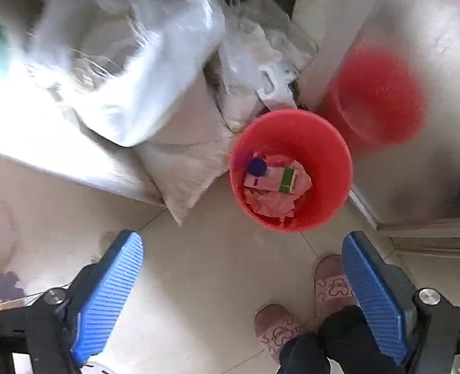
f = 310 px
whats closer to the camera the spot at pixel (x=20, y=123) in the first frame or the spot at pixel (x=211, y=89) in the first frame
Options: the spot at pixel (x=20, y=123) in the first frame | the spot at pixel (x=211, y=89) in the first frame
the spot at pixel (x=20, y=123) in the first frame
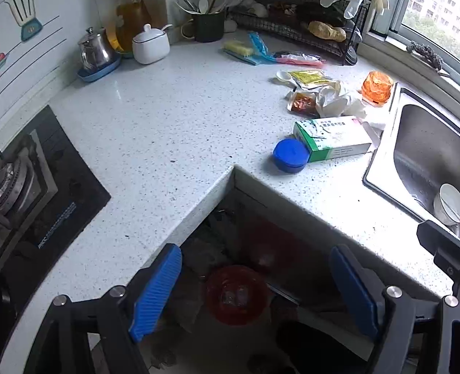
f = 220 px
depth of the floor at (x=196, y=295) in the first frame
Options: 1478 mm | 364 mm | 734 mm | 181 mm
734 mm
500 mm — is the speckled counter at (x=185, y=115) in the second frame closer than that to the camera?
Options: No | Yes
Yes
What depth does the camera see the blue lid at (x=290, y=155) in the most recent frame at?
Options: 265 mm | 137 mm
265 mm
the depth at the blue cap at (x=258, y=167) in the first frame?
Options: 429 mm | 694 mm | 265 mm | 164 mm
694 mm
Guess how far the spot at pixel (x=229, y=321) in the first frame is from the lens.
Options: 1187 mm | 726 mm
726 mm
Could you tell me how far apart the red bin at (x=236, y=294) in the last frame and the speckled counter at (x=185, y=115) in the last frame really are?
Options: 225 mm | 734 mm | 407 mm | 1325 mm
734 mm
